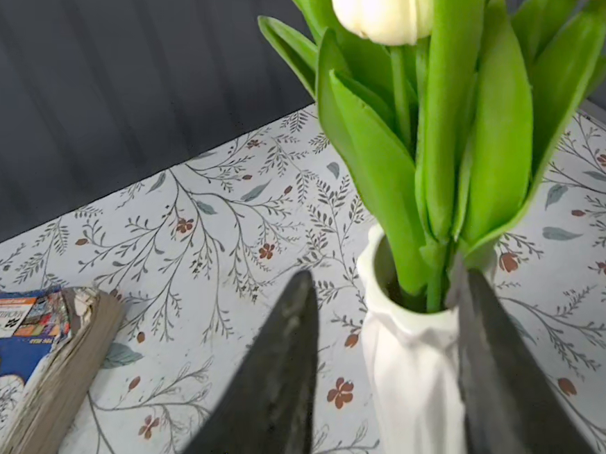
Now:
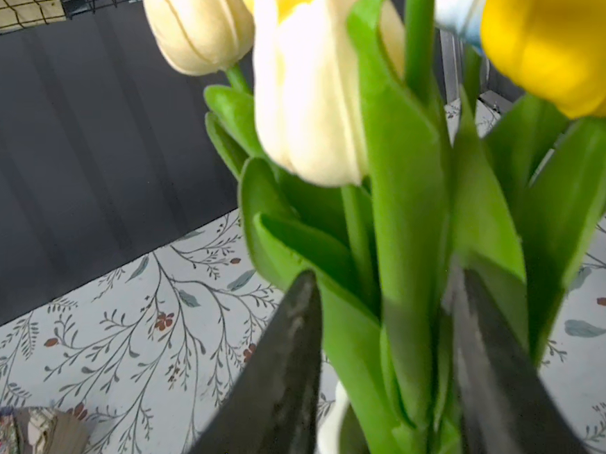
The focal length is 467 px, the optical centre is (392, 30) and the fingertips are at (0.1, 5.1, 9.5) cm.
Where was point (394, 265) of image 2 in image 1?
[440, 98]
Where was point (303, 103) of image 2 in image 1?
out of view
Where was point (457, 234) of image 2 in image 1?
[482, 88]
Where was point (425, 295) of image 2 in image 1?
[455, 130]
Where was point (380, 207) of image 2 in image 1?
[437, 49]
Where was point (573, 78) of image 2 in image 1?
out of view
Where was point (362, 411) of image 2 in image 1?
[395, 238]
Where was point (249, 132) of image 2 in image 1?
[322, 11]
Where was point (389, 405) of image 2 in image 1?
[419, 228]
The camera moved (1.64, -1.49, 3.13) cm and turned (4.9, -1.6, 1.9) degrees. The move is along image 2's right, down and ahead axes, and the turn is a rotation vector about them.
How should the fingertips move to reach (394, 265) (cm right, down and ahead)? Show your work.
Same point in image 1: (440, 98)
Lens distortion: small
With the camera's turn undone = (440, 98) rotated by (-4.9, 1.6, -1.9) degrees = (457, 138)
Shift in y = 138 - 265 = -127 px
Pixels from centre = 138 - 30 = 108 px
Depth = (focal length * move down - pixels from centre * move ahead) / shift = (467 * (-1.49) - 108 * 3.13) / (-127) = (-695.83 - 338.04) / (-127) = -1033.87 / (-127) = 8.1 cm
Right of the camera: about 0.0 cm
Down from the camera: about 3.8 cm
From the fingertips = (right, down, depth) - fingertips = (0.0, 3.8, 8.1) - (0.1, 5.1, 9.5) = (-0.1, -1.3, -1.4) cm
Would the fingertips close on that exact spot? maybe
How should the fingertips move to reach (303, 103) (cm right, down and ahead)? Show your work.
Same point in image 1: out of view, so can't triangulate
Depth by eye: about 8.9 cm
Right of the camera = (x - centre x) * depth / focal length = (303 - 392) * 8.9 / 467 = -1.7 cm
Down from the camera = (y - centre y) * depth / focal length = (103 - 30) * 8.9 / 467 = 1.4 cm
From the fingertips = (right, down, depth) - fingertips = (-1.7, 1.4, 8.9) - (0.1, 5.1, 9.5) = (-1.8, -3.7, -0.6) cm
Would the fingertips close on that exact spot? no
